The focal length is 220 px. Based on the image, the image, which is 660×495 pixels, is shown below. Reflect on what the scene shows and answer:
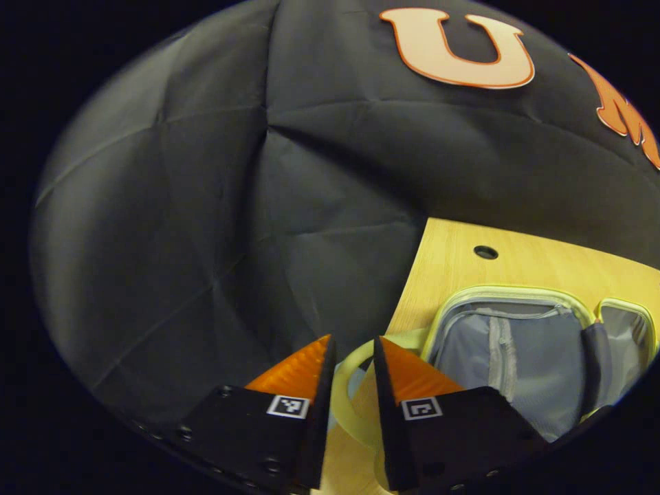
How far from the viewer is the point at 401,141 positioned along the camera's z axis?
43.3 centimetres

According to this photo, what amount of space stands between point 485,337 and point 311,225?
51.7 centimetres

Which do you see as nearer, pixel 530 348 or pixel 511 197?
pixel 530 348

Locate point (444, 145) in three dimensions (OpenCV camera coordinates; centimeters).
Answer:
(24.5, -26.2, 39.1)

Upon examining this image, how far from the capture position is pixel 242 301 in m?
0.569

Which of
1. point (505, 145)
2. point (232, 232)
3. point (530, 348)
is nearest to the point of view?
point (530, 348)

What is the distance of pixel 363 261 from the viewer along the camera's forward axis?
66.0 centimetres

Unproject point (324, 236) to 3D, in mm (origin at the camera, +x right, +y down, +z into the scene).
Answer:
(-17, -35, 628)

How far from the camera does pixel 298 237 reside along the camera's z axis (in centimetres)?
62.4

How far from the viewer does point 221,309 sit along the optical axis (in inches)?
20.16

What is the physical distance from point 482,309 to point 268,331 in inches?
25.38

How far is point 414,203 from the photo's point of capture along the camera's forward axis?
0.547 metres

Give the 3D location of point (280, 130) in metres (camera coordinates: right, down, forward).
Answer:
(-0.141, -0.353, 0.502)

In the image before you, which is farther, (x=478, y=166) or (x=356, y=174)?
(x=356, y=174)

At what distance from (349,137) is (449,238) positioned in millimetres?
375

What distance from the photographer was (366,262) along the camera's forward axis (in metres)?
0.662

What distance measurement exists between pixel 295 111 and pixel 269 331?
0.753 meters

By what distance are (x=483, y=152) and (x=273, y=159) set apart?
1.689 ft

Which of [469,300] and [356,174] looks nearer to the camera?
[469,300]

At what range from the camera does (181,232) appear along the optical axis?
1.285ft

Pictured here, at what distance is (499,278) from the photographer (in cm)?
32.9

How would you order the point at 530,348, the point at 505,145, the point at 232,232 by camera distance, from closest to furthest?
the point at 530,348, the point at 505,145, the point at 232,232

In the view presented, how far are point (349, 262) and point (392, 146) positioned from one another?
0.391 m
